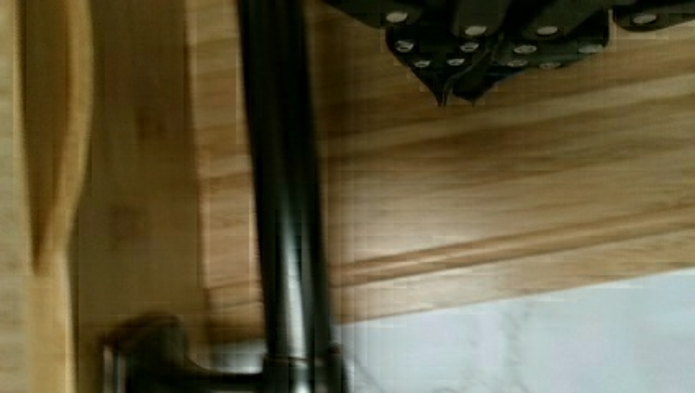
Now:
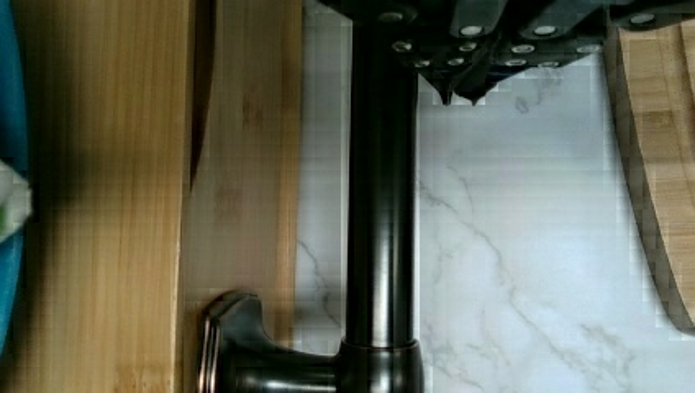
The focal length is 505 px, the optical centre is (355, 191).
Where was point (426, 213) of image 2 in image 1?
out of view
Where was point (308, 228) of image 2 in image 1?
out of view
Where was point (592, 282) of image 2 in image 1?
hidden
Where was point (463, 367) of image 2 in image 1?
out of view
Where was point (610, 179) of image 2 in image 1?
hidden
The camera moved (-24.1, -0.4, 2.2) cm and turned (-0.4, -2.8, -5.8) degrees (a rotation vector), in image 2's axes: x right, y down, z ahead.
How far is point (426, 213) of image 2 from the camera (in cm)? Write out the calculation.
Same point in image 1: out of view, so can't triangulate
Depth ≈ 24.9 cm
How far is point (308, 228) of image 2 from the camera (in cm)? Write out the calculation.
Same point in image 1: out of view, so can't triangulate
Depth ≈ 25.4 cm
